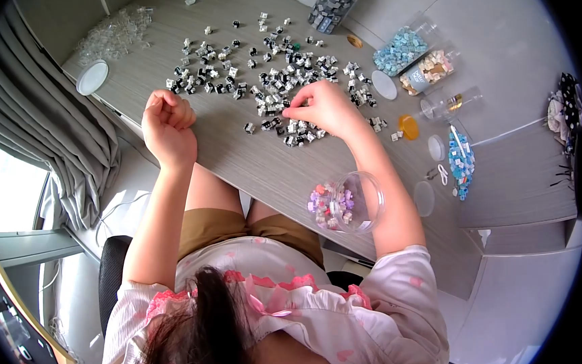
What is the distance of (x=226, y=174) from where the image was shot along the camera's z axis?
0.30 metres

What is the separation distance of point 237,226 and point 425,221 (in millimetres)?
448

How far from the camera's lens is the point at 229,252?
0.35 metres

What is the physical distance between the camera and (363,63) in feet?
1.41

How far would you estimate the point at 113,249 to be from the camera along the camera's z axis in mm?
264

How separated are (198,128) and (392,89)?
45.0 centimetres

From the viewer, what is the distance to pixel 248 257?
340mm

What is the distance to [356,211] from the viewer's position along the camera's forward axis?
34.7 cm

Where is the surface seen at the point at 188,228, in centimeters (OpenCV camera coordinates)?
(-21.4, 10.1, 39.5)

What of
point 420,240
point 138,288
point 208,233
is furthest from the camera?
point 208,233

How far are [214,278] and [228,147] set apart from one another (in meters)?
0.19

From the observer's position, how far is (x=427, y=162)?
45.4 centimetres

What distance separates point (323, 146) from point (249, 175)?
140 millimetres

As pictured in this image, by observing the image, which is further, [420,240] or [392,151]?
[392,151]

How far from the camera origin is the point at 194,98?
303 millimetres

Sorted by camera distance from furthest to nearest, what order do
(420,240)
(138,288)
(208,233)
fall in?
(208,233), (420,240), (138,288)

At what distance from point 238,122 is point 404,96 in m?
0.44

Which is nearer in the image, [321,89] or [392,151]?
[321,89]

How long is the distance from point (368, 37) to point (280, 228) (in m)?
0.56

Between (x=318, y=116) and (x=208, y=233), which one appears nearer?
(x=318, y=116)

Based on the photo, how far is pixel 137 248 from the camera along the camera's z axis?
0.772ft

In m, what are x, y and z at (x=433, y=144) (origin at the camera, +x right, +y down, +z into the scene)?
(0.398, -0.097, 0.469)

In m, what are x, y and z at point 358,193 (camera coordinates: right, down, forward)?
(0.118, 0.021, 0.351)
